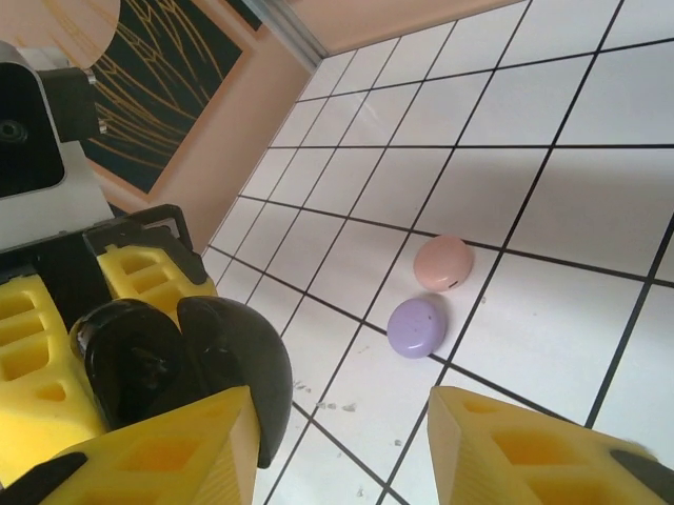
### The pink case near (442, 263) and the point at (186, 423): which of them is farther from the lens? Format: JSON
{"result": "pink case near (442, 263)"}

### Does the lilac case near (417, 324) appear closer to the camera than the point at (570, 380) in this picture? Format: JSON
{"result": false}

### How much deeper does the point at (376, 166) sit in the image than the point at (481, 260), in mm? Format: JSON
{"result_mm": 157}

### How far away does the point at (502, 444) sit from the point where this was shot, in mm? Format: JSON
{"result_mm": 67}

### What is the distance between the camera and the point at (284, 401), in mm? Format: JSON
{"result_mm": 98}

### What's the z-distance of the point at (538, 490) from the camera, in mm? Format: JSON
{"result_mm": 55}

